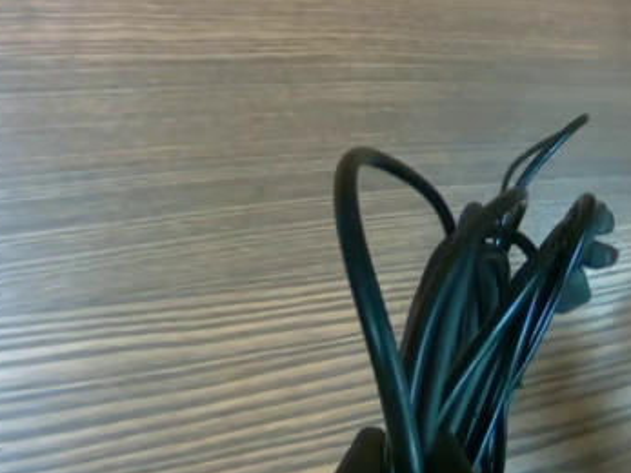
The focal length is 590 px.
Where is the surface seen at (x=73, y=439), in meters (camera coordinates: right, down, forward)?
(-0.109, 0.093, 0.286)

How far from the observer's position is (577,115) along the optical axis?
0.373 m

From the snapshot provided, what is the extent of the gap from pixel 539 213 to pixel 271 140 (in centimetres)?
17.0

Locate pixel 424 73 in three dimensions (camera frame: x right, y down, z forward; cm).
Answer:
(6.6, -9.8, 35.1)

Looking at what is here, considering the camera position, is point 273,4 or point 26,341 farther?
point 273,4

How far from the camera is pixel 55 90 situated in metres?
0.304

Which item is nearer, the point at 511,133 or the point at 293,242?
the point at 293,242

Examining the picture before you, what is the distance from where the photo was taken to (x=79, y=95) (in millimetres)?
307

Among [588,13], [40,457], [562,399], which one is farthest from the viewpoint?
[588,13]

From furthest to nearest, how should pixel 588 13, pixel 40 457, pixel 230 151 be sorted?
pixel 588 13
pixel 230 151
pixel 40 457

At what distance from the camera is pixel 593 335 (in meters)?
0.355

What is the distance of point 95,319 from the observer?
0.295 meters

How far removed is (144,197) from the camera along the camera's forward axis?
0.307 meters

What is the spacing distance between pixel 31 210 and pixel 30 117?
44 millimetres

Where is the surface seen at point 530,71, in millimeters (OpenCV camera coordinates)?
(139, -107, 368)

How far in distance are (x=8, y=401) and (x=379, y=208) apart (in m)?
0.199

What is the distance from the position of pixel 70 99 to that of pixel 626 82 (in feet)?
1.132

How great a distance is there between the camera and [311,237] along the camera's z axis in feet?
1.058

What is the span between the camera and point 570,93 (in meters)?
0.374

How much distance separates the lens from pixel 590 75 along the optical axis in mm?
380

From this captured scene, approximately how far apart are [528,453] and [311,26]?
0.917 ft

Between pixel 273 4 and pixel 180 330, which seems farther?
pixel 273 4
